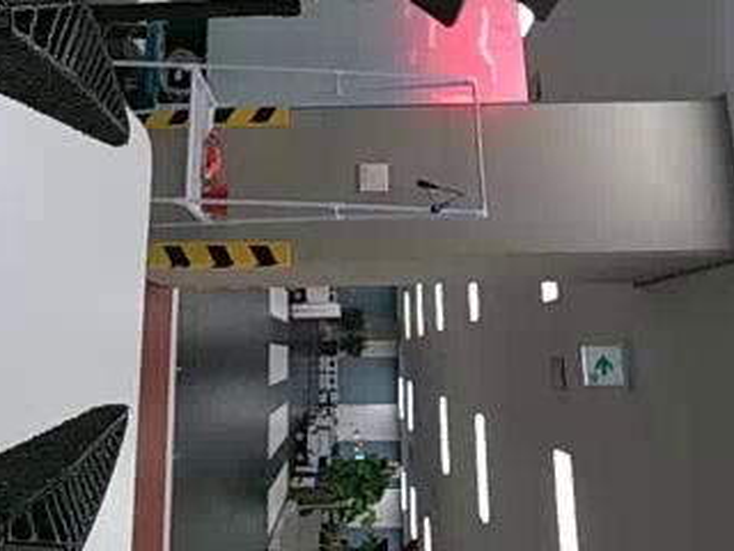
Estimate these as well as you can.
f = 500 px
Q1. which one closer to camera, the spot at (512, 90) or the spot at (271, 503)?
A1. the spot at (512, 90)

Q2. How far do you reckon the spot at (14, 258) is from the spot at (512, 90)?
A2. approx. 2.32 meters

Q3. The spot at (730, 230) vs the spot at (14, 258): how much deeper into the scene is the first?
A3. approx. 1.82 meters

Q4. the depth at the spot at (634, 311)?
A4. approx. 2.98 meters

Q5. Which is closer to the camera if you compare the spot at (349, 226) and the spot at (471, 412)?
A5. the spot at (349, 226)

